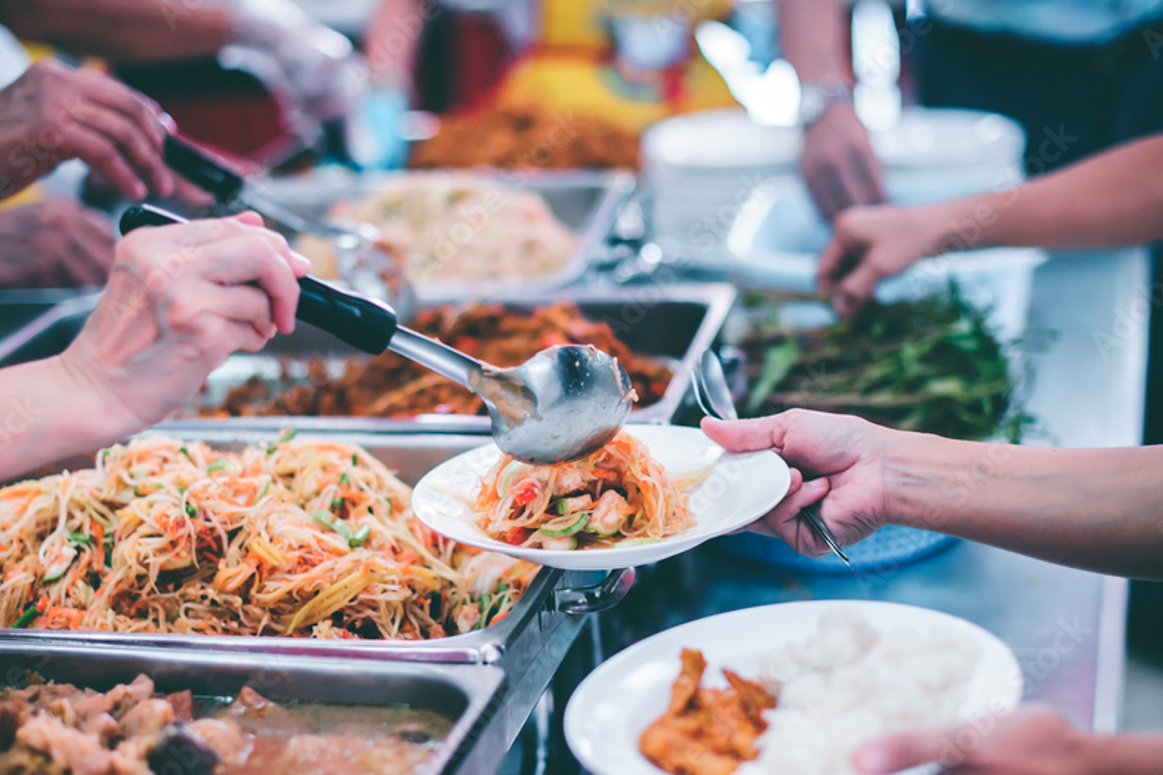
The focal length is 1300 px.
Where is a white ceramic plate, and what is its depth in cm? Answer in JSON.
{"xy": [750, 654], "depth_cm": 62.6}
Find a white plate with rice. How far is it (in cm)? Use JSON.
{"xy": [813, 707], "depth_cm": 57.6}
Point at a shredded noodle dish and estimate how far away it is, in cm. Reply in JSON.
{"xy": [585, 500], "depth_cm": 72.3}
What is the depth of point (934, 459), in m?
0.729
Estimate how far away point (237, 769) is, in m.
0.634
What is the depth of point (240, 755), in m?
0.641
